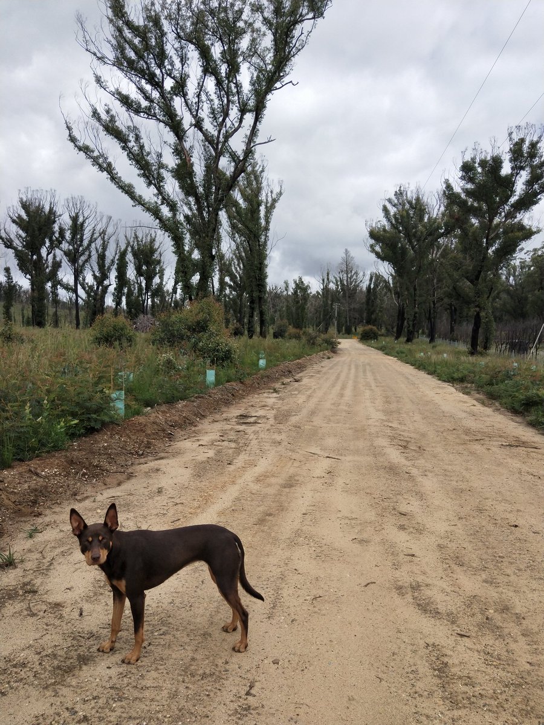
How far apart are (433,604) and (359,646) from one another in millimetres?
694

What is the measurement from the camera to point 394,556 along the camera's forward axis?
3.69m

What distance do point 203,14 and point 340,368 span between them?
1530 cm

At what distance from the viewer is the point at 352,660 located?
8.31ft

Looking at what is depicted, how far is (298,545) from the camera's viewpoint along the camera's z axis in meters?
3.85

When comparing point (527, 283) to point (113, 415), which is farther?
point (527, 283)

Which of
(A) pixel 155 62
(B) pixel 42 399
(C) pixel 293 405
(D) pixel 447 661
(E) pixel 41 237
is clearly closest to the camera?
(D) pixel 447 661

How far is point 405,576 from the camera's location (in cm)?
339

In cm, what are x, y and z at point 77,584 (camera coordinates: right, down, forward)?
(-137, 157, 325)

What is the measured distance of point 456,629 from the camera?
2805 millimetres

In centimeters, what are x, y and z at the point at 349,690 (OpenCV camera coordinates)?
(39, 166, 232)

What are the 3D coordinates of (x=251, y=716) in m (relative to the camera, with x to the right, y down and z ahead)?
(-0.10, 1.66, 2.16)

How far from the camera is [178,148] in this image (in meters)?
19.1

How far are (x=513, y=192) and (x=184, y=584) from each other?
88.6ft

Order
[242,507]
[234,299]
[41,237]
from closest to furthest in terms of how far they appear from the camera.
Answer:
[242,507], [41,237], [234,299]

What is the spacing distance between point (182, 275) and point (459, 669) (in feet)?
60.6

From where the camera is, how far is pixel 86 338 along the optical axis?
11.3 m

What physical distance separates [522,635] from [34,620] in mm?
2964

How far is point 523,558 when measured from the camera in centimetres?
367

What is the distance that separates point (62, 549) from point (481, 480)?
4601mm

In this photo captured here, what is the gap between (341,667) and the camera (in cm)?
247

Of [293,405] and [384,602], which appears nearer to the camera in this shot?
[384,602]

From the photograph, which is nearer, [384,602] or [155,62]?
[384,602]
